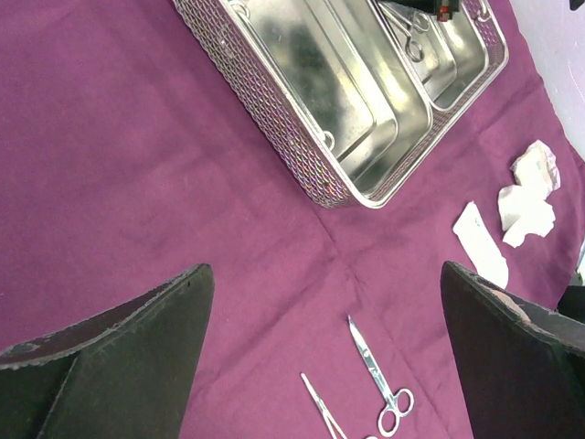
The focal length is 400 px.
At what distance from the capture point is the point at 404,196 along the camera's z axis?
441 millimetres

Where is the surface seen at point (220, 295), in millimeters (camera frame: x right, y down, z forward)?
(-56, 60, 318)

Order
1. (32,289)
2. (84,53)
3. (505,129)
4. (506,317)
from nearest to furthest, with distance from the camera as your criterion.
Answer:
1. (506,317)
2. (32,289)
3. (84,53)
4. (505,129)

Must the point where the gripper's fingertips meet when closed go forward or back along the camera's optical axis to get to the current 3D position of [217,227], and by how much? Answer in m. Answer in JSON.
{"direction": "forward", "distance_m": 0.175}

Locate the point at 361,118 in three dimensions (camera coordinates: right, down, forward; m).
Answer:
(0.074, -0.107, 0.413)

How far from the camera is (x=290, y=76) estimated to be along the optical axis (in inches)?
14.57

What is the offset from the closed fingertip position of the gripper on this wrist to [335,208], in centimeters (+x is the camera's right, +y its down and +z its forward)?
(3.1, -2.9, 23.7)

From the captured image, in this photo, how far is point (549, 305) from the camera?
57.3 cm

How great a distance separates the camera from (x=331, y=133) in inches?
15.31

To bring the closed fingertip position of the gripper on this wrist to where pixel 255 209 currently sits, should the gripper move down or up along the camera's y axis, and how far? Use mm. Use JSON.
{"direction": "up", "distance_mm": 27}

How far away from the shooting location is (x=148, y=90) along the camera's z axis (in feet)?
1.014

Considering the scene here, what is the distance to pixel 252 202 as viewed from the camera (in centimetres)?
34.2

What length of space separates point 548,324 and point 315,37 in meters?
0.374

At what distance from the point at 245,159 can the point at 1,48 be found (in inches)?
6.78

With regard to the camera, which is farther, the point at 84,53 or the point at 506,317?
the point at 84,53

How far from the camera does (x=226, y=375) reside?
1.025 feet

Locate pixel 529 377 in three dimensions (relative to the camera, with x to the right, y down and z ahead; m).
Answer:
(0.050, 0.033, 0.078)

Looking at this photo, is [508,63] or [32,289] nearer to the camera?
[32,289]

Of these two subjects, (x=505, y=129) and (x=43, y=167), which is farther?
(x=505, y=129)

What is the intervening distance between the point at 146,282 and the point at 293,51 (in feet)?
0.802

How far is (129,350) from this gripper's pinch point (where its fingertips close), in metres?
0.076

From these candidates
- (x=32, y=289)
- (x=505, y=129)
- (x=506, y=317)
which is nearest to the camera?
(x=506, y=317)

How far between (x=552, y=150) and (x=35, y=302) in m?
0.752

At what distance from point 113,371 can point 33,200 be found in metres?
0.224

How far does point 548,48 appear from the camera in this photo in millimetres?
660

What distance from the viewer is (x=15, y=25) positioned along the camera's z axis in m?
0.271
